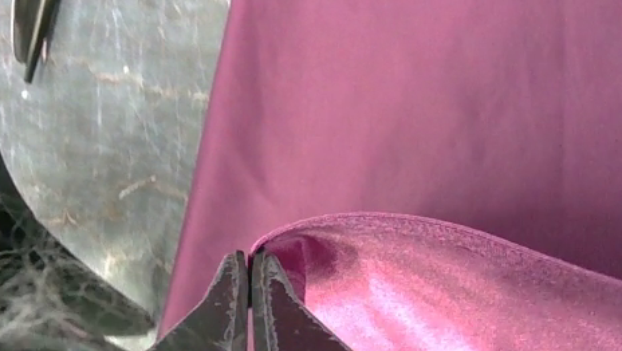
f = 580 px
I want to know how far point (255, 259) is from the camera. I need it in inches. 5.5
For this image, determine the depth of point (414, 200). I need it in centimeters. 19.8
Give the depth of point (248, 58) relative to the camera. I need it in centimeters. 23.5
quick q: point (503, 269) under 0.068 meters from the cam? No
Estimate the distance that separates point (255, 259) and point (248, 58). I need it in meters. 0.118
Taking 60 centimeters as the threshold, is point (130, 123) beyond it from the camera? No
